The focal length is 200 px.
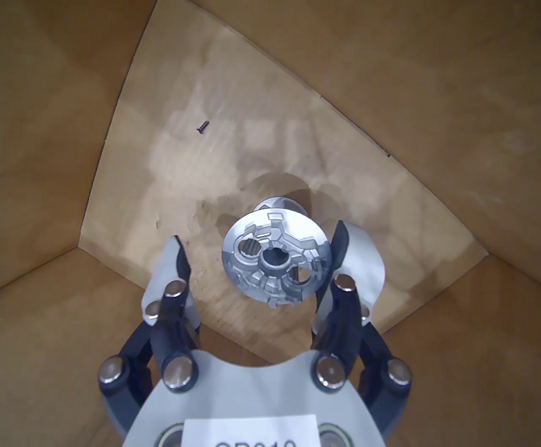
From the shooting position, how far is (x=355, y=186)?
14.3 centimetres

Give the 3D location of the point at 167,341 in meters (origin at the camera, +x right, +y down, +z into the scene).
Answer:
(-0.033, 0.039, 0.065)

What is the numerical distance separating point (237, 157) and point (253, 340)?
0.177m

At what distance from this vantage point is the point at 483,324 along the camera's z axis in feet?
0.400

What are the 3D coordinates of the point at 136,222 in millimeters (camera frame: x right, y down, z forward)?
(-114, 0, 173)

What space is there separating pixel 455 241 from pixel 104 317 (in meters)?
0.283

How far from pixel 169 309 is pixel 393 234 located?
0.153m

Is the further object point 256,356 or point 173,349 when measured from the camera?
point 256,356

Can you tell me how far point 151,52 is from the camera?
125mm

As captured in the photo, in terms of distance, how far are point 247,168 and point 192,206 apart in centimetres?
5.4

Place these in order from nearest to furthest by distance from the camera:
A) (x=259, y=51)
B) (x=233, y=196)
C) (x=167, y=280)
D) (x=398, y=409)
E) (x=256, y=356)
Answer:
(x=398, y=409) → (x=167, y=280) → (x=259, y=51) → (x=233, y=196) → (x=256, y=356)

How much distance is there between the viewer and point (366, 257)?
8.9cm

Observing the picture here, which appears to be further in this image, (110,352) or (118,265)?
(118,265)

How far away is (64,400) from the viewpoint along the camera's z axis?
0.111m

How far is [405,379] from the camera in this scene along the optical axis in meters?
0.068

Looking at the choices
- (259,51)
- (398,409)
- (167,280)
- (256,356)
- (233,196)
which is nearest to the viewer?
(398,409)

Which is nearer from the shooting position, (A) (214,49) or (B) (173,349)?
(B) (173,349)

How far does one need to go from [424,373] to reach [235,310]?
15.3 centimetres

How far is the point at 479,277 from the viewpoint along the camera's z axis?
5.53 inches

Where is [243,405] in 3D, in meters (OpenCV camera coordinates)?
(-0.007, 0.047, 0.051)

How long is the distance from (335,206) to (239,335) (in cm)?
16.0

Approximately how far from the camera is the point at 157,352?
64mm

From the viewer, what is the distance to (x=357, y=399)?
5.5 centimetres
